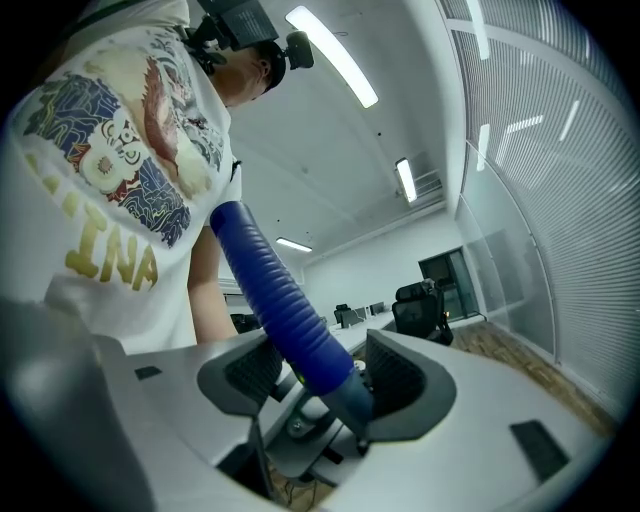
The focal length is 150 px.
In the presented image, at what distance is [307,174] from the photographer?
3004 mm

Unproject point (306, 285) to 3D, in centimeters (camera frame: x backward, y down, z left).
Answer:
(-590.5, 131.8, 63.1)

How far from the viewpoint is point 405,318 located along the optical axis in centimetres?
151.8

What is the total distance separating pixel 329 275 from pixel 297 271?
1.311m

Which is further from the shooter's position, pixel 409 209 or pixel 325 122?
pixel 409 209

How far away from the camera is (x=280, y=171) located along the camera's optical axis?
279.7 centimetres

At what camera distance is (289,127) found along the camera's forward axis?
206.4 cm

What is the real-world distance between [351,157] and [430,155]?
1849 mm

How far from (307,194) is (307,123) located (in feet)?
5.301

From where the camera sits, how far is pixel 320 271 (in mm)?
5601

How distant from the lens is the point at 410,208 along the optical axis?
151.83 inches

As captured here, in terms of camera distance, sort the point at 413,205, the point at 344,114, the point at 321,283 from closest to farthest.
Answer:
1. the point at 344,114
2. the point at 413,205
3. the point at 321,283

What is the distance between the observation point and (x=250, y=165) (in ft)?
8.309

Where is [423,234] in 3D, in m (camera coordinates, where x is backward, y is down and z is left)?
(-3.733, -0.512, -2.845)

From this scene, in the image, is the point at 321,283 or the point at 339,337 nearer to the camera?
the point at 339,337

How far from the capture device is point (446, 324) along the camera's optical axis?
60.44 inches

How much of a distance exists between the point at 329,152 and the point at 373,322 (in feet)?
10.606

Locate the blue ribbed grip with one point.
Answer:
[269, 285]
